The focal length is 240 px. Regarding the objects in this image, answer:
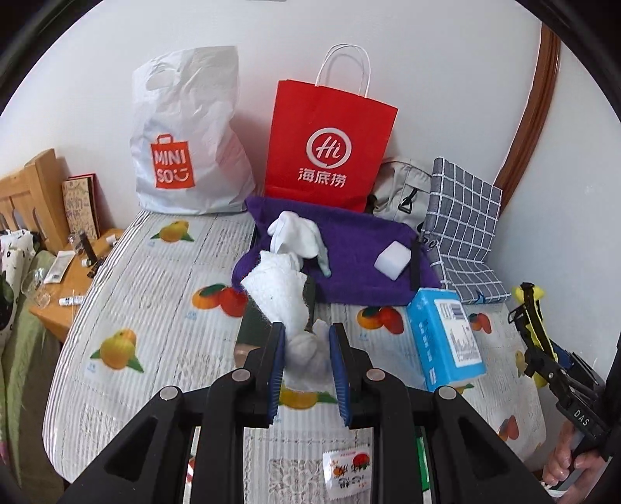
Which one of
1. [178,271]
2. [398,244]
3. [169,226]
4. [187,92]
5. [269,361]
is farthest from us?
[398,244]

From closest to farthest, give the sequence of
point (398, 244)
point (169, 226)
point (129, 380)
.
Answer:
point (129, 380) → point (169, 226) → point (398, 244)

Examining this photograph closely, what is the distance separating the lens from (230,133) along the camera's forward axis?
33.9 centimetres

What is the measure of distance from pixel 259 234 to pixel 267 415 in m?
0.363

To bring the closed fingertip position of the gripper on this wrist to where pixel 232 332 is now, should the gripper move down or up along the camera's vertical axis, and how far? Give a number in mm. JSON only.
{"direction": "down", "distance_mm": 48}

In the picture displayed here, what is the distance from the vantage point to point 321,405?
0.251m

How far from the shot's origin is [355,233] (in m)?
0.486

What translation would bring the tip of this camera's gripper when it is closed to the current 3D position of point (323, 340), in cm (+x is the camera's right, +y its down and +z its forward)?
(1.0, 0.5, -0.2)

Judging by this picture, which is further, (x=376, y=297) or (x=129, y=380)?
(x=376, y=297)

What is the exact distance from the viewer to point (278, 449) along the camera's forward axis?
204 mm

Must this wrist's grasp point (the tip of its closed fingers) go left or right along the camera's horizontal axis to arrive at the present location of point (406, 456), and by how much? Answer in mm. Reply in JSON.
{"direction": "right", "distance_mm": 24}

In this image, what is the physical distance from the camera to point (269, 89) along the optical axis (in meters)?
0.405

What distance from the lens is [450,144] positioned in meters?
0.500

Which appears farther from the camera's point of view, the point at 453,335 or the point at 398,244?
the point at 398,244

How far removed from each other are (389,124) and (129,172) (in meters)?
0.663

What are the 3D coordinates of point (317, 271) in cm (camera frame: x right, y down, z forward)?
(1.8, 0.4, 38.3)

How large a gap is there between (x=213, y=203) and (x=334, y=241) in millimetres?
243

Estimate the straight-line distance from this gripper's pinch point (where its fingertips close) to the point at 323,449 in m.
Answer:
0.188

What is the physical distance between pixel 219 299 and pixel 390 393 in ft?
0.982

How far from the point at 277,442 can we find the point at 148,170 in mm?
470

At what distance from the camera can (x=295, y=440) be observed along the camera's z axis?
21.5 cm

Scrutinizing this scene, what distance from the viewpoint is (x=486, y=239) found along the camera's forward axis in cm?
49.2

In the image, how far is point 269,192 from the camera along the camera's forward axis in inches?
19.00

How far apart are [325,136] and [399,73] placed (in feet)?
0.891

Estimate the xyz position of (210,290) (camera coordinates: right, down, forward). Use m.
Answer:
(-0.140, 0.031, 0.331)

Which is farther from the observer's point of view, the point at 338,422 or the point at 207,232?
the point at 207,232

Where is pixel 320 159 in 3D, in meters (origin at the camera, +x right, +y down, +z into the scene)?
(0.027, -0.212, 0.425)
